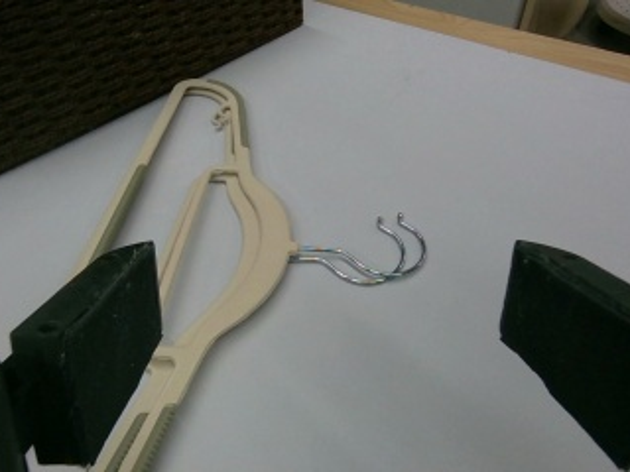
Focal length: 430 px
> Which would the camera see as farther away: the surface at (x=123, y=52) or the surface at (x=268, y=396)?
surface at (x=123, y=52)
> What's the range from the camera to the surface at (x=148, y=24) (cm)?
36.1
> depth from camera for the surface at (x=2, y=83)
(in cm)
30.8
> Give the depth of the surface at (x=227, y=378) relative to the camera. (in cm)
21.2
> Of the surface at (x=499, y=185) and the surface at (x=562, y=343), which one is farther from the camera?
surface at (x=499, y=185)
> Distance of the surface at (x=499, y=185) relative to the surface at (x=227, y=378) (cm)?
21.4
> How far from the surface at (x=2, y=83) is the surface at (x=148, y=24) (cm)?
12.6
